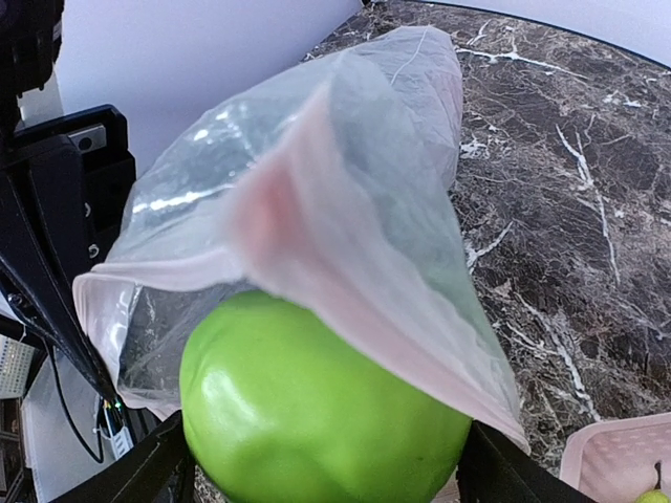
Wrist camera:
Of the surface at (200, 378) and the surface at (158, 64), the surface at (200, 378) is higher.
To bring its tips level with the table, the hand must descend 0.187 m.
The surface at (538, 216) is 0.000 m above the table.
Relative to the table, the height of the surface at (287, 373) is 0.224 m.
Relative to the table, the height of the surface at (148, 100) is 0.130 m.
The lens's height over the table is 0.282 m.
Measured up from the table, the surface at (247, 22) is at 0.106 m.
